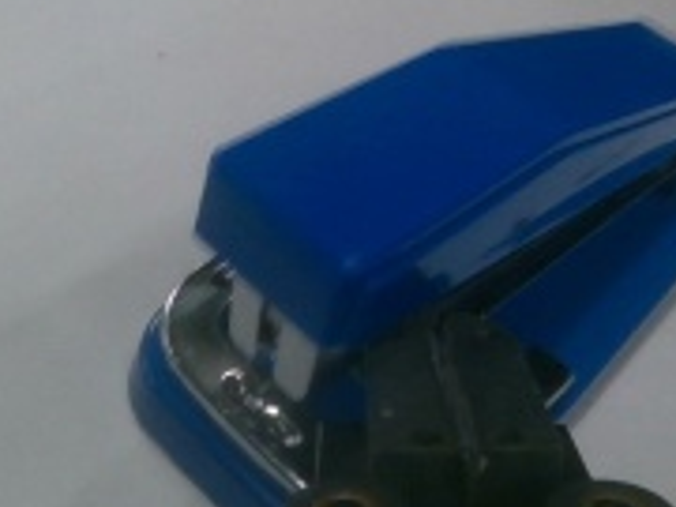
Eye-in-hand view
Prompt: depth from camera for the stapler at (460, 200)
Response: 9.3 cm

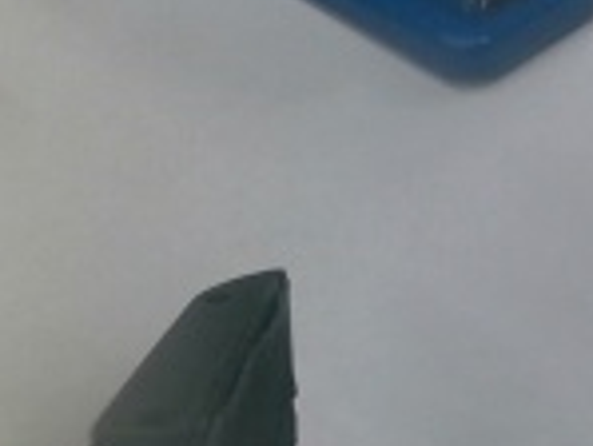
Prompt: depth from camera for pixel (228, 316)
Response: 9.0 cm

